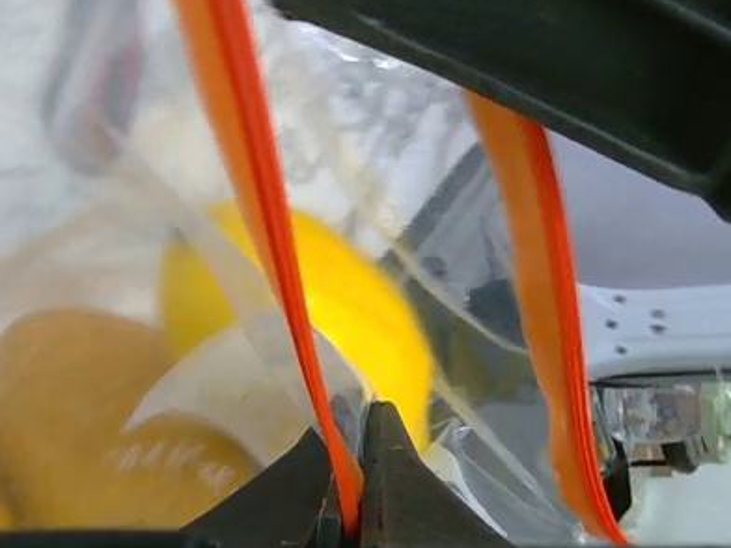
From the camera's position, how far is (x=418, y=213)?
2.143ft

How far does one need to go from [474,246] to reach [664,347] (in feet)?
0.990

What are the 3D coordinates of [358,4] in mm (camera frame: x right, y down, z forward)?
(-1, -40, 112)

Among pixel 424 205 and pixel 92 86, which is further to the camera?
pixel 424 205

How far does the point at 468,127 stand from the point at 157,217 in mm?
424

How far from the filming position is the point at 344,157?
0.571 meters

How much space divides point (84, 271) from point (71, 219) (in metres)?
0.027

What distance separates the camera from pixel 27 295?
0.348 meters

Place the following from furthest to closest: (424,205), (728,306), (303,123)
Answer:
(424,205), (303,123), (728,306)

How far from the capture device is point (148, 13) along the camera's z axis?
1.409 feet

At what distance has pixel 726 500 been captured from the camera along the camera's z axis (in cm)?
268.9

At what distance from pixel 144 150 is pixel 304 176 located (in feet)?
0.456

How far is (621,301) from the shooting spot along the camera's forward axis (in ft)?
1.569

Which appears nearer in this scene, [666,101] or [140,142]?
[666,101]

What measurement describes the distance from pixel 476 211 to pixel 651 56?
0.631m

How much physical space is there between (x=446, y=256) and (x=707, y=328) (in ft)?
0.926

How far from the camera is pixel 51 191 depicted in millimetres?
365

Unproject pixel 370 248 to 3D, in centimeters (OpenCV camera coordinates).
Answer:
(0.4, -1.9, 58.7)

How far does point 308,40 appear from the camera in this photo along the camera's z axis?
1.814 feet

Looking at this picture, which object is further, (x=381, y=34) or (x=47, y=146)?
(x=47, y=146)

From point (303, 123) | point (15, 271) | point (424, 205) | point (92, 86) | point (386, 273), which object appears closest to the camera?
point (15, 271)

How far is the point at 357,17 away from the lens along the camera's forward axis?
0.371 ft

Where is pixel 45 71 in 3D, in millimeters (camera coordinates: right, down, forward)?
(-157, -99, 371)
